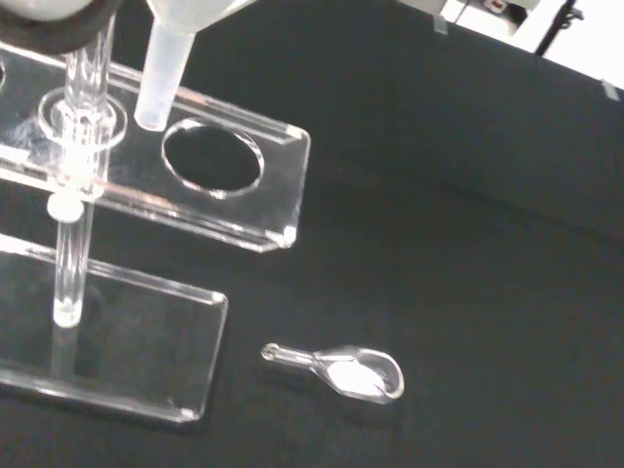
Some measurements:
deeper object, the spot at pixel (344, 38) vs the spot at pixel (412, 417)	spot at pixel (344, 38)
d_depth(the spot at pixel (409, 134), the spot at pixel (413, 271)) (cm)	12.1
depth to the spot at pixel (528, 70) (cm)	84.1
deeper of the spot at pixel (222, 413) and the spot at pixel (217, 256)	spot at pixel (217, 256)
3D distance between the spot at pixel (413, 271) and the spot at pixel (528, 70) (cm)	45.6
